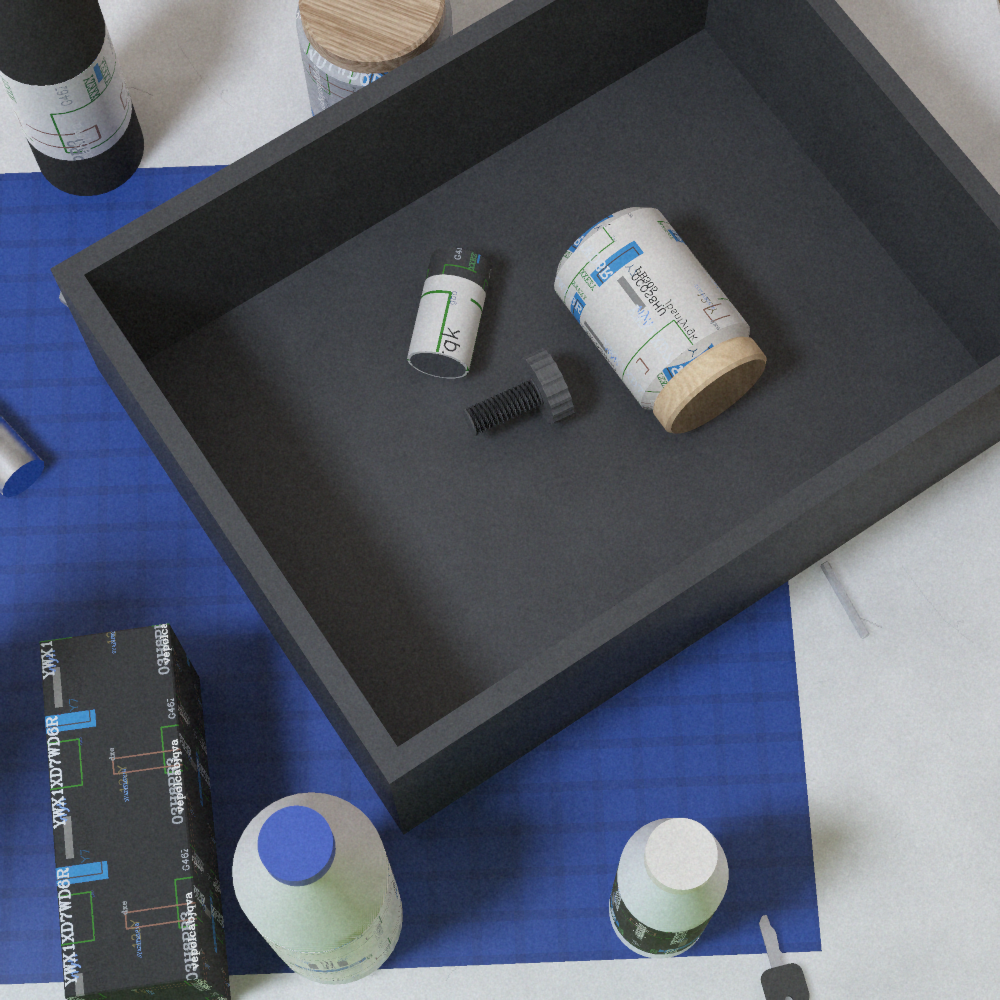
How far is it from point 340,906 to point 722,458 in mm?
346

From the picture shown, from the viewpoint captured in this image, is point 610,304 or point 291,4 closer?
point 610,304

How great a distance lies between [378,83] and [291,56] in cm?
16.1

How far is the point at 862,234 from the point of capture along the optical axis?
44.11 inches

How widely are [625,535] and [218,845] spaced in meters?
0.258

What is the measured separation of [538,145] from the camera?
1.140 meters

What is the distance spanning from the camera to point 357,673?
3.410 ft

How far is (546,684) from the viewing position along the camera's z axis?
3.026ft

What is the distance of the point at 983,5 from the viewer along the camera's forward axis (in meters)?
1.172

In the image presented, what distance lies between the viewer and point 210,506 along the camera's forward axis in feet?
3.103

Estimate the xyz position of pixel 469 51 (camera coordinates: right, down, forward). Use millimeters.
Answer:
(-15, -223, 1027)

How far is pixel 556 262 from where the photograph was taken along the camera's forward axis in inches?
43.94

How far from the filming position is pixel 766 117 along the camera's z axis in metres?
1.145

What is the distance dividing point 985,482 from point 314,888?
43.8 centimetres

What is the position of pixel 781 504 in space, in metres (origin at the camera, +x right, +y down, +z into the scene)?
(0.129, 0.002, 0.944)

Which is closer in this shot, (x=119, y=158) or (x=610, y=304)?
(x=610, y=304)
